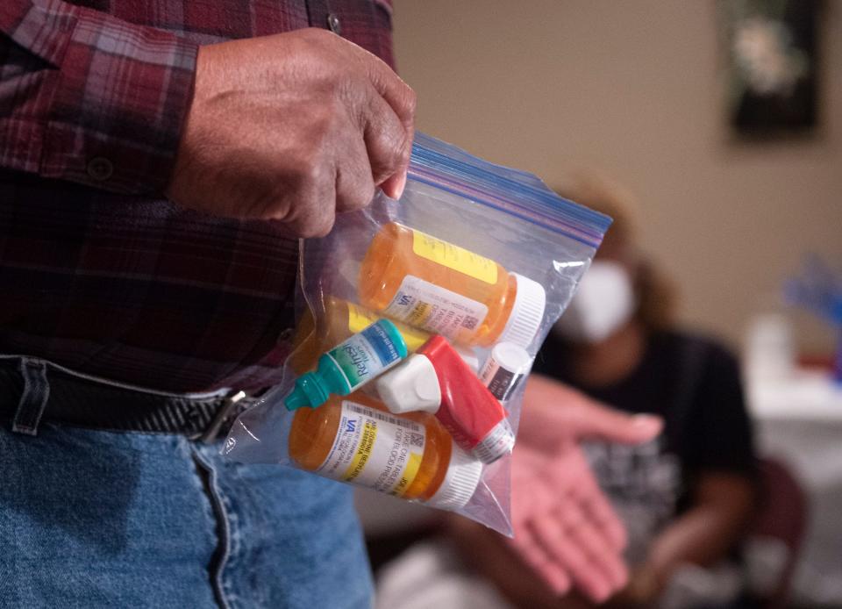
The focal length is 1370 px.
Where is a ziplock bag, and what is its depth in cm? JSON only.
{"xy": [424, 334], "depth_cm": 69.4}
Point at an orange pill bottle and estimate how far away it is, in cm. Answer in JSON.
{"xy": [384, 452], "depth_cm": 67.9}
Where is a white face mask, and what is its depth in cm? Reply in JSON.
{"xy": [598, 304], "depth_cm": 187.1}
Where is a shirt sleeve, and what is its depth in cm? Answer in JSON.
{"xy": [719, 420], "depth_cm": 184.3}
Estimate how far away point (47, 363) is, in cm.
68.1
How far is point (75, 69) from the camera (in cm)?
59.6
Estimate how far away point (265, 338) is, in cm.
72.9
